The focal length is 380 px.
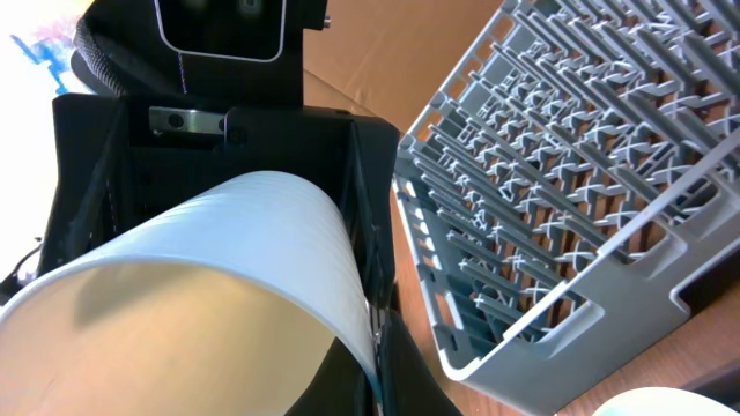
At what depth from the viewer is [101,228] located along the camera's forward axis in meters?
0.11

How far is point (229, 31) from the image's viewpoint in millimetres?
136

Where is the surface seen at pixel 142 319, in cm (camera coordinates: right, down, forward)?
(-5.8, 2.9, 9.6)

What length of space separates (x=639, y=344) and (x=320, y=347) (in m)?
0.29

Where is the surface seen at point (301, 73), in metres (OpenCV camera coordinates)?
(-0.027, -0.055, 0.155)

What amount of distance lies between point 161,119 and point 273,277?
0.12 meters

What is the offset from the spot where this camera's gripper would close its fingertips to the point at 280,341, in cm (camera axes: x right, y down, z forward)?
(-2.7, 0.7, 2.2)

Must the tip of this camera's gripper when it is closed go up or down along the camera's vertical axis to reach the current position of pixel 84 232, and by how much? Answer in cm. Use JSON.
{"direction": "up", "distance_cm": 2.8}

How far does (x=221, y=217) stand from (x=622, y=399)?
0.29 metres

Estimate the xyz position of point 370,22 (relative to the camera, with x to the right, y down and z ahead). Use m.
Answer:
(0.008, -0.367, 0.747)

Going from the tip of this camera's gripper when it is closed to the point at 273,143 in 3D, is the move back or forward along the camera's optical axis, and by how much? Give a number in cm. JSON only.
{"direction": "forward", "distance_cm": 6.0}

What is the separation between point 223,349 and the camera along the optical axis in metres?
0.11

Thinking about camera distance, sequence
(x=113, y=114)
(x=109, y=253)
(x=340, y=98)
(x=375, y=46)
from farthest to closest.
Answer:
(x=340, y=98) > (x=375, y=46) > (x=113, y=114) > (x=109, y=253)

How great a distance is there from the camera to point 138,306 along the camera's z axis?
0.310 feet

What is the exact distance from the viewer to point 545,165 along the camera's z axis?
474mm

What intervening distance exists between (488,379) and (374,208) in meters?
0.25

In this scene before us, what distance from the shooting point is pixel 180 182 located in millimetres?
152

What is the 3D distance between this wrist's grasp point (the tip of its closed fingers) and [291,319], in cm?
3.4

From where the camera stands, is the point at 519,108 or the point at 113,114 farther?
the point at 519,108

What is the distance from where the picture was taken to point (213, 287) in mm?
113

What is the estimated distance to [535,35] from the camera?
54.9cm

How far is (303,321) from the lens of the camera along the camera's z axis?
0.389 ft

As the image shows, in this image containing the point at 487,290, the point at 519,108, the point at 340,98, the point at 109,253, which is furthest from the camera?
the point at 340,98

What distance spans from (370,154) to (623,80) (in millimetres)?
414

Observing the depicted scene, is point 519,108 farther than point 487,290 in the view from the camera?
Yes

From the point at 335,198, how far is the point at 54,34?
1.00 metres

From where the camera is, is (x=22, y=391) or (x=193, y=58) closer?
(x=22, y=391)
